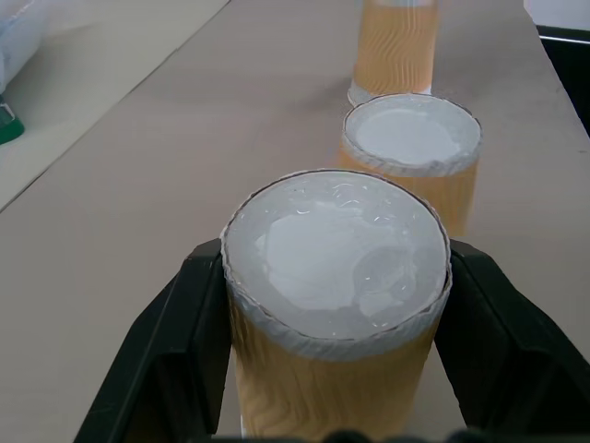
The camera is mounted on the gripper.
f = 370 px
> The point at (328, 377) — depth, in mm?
roughly 69 millimetres
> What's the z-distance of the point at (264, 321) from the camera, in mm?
roughly 69 millimetres
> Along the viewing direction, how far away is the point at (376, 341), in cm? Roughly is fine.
roughly 7 centimetres
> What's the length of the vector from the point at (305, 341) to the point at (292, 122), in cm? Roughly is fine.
roughly 25 centimetres
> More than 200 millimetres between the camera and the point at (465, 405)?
no
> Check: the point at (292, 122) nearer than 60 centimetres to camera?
yes
